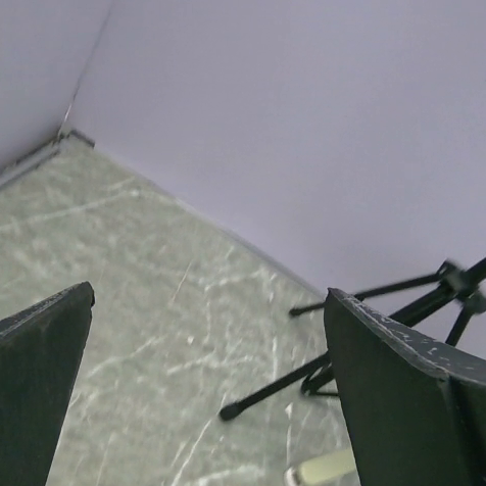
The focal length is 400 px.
The gripper must shift which way to line up with the tripod, left or right?
right
How much distance separates the camera from the tripod? Round it.
44 cm
